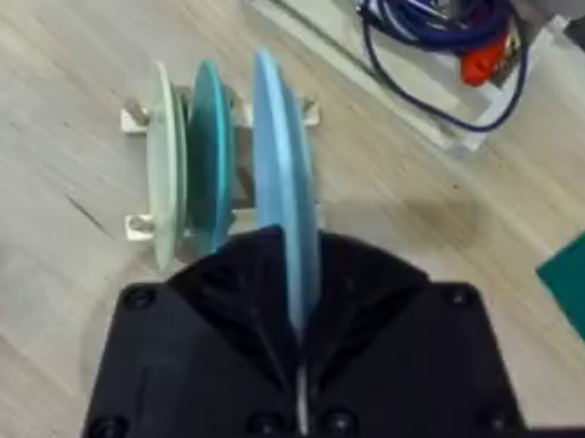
**Tell me the distance from the viewpoint to the dish rack located at 144,224.
A) 64.8 cm
B) 40.1 cm**
B)

**Range to the point at 371,143?
A) 352.7 cm
B) 87.3 cm
C) 43.4 cm
D) 175.5 cm**
C)

**Can you estimate how far the dish rack located at 144,224 is from the point at 559,402?
A) 125.9 cm
B) 62.5 cm
C) 31.0 cm
D) 15.4 cm**
C)

**I'd like the distance from the camera to the point at 65,126.
A) 21.2 cm
B) 40.8 cm
C) 5.7 cm
D) 11.0 cm**
B)

**For this image, determine the depth of the point at 559,402.
A) 45.0 cm
B) 477.9 cm
C) 98.9 cm
D) 217.4 cm**
A)

